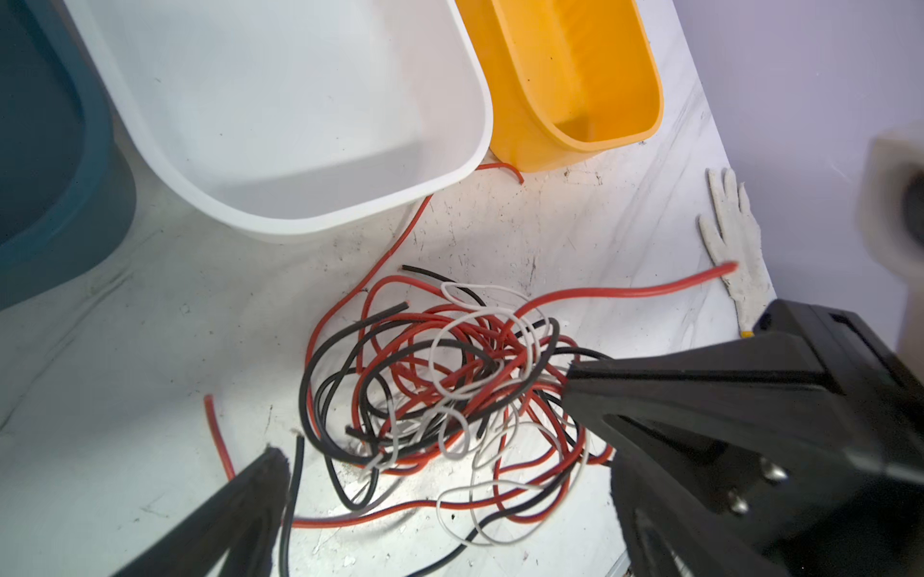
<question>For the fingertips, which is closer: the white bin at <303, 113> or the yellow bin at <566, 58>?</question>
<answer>The white bin</answer>
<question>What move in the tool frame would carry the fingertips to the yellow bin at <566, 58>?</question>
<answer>4.6 inches to the right, 5.1 inches up, 12.5 inches forward</answer>
